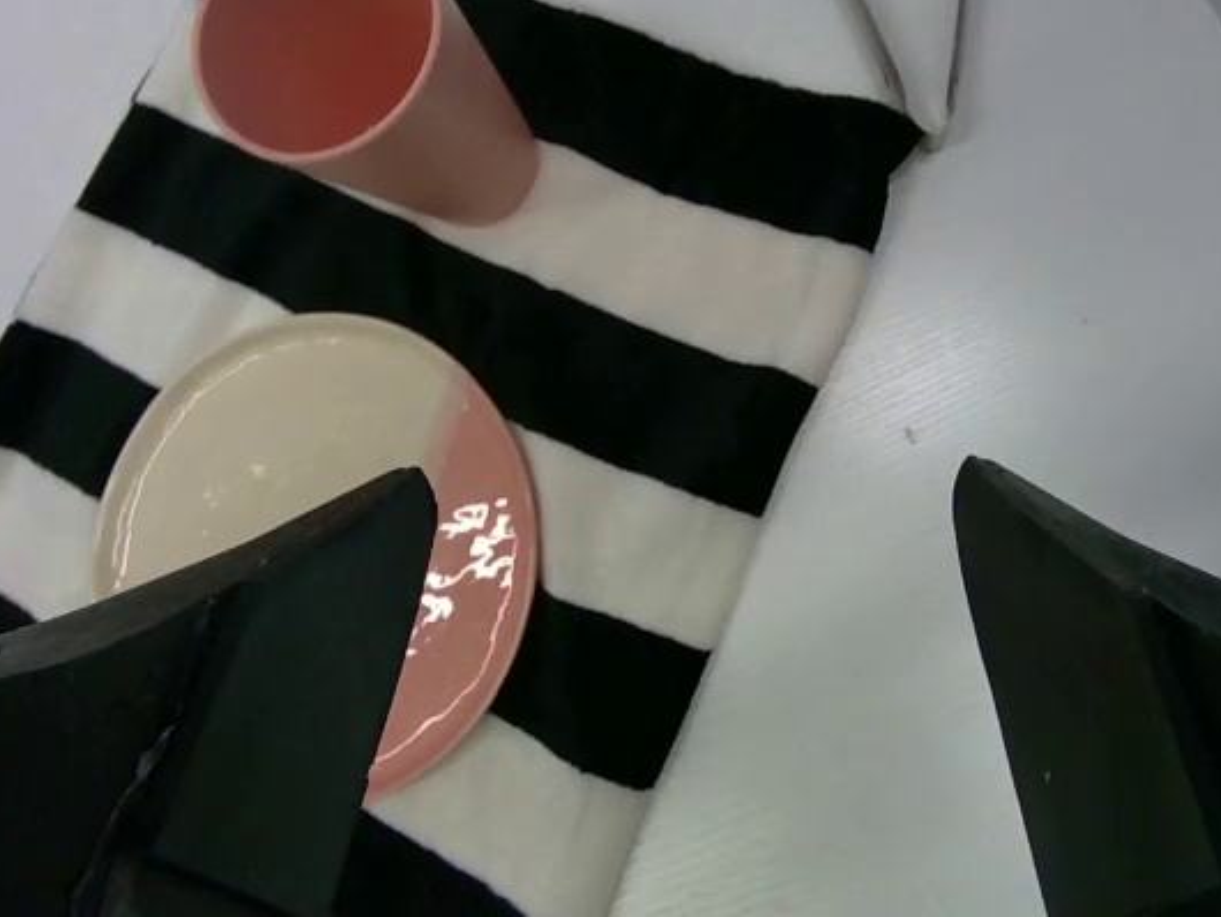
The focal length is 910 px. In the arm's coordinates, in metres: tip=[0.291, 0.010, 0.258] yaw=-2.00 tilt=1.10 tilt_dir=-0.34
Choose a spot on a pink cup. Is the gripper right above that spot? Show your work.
Pink cup: pixel (342, 65)
Going straight down, the gripper lands at: (812, 536)
Error right in the picture: about -0.168 m
Error up in the picture: about 0.176 m
Picture right, in the arm's axes = (cos(yaw), sin(yaw)) = (cos(-2.00), sin(-2.00)) = (-0.416, -0.909)
Picture up, in the arm's axes = (-sin(yaw), cos(yaw)) = (0.909, -0.416)
Move = error right * picture right + error up * picture up = -0.168 * (-0.416, -0.909) + 0.176 * (0.909, -0.416) = (0.230, 0.079) m
Target = tip + move = (0.291, 0.010) + (0.230, 0.079) = (0.521, 0.089) m
Distance to move = sqrt(0.230^2 + 0.079^2) = 0.243 m
Lined up (within 0.02 m)? 0.243 >= 0.02, so no
